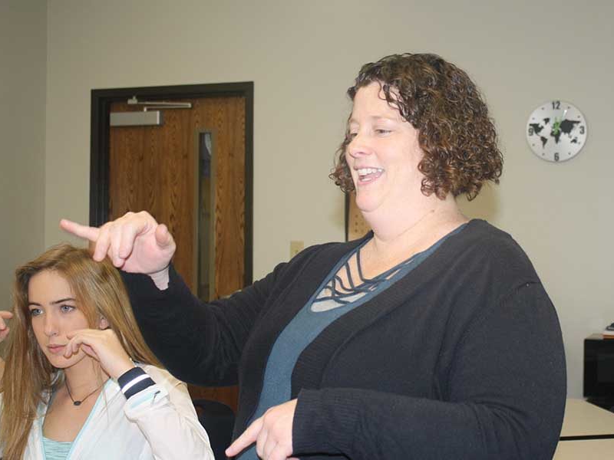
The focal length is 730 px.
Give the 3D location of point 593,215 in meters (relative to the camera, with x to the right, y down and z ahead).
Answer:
(1.62, -0.08, 4.09)

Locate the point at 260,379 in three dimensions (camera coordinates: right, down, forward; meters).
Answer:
(-0.08, 0.25, 1.21)

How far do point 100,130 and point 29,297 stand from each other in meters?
2.94

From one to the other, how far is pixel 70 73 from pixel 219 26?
3.57 ft

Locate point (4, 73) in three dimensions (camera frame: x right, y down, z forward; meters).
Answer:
(-1.86, -0.96, 4.51)

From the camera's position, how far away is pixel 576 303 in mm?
4103

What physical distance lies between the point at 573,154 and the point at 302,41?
174 centimetres

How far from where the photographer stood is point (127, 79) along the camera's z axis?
480 centimetres

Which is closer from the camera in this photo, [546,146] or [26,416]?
[26,416]

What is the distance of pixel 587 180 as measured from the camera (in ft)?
13.5

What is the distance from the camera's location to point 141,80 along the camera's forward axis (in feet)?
15.7

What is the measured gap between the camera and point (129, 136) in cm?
487

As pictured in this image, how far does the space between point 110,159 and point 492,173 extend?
4.03 m

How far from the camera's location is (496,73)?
4.20 metres

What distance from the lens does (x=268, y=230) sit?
4520 mm

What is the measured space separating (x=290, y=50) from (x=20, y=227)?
206 cm

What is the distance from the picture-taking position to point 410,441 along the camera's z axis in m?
0.86

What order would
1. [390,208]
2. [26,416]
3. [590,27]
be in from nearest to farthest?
[390,208], [26,416], [590,27]

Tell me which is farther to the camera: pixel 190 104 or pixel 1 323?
pixel 190 104

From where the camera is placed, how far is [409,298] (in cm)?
105

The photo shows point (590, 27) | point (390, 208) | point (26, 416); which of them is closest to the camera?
point (390, 208)

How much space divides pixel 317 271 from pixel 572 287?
319cm

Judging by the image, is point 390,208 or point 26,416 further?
point 26,416
